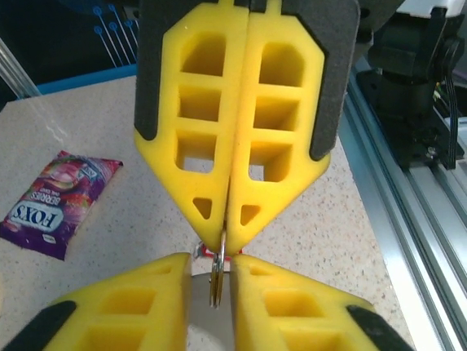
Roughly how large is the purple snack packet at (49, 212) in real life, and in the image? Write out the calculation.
True span: about 15.1 cm
Edge pixels: (27, 248), (84, 157)
Apparent span = sqrt((84 - 27)^2 + (248 - 157)^2) = 107 px
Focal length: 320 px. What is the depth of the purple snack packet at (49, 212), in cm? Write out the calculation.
Distance = focal length * true span / apparent span = 320 * 15.1 / 107 = 45.2 cm
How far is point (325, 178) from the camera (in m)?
0.397
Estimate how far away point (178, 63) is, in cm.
7.7
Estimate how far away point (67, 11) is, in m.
0.679
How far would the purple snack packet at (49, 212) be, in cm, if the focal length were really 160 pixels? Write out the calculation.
Distance = focal length * true span / apparent span = 160 * 15.1 / 107 = 22.6 cm
